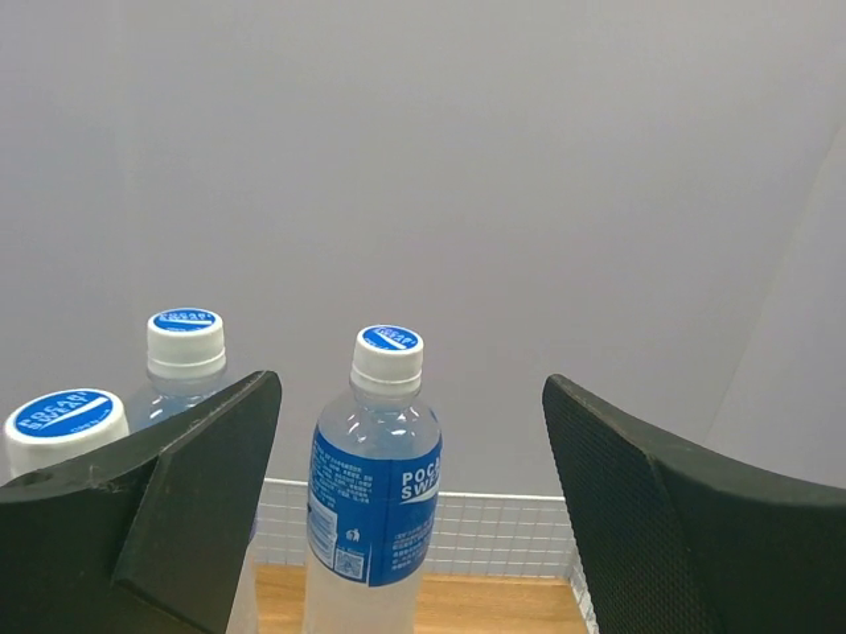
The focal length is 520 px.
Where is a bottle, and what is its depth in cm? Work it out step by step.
Position in the image: (374, 476)
Edge pixels: (309, 477), (438, 484)
Size in the image = √((438 − 309)² + (484 − 477)²) = 129 px
Real size ≈ 6.0 cm
Distance from the camera = focal length × real size / size in the image = 520 × 6.0 / 129 = 24.2 cm
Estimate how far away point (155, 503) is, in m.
0.08
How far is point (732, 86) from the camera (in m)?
0.49
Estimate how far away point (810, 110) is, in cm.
52.2
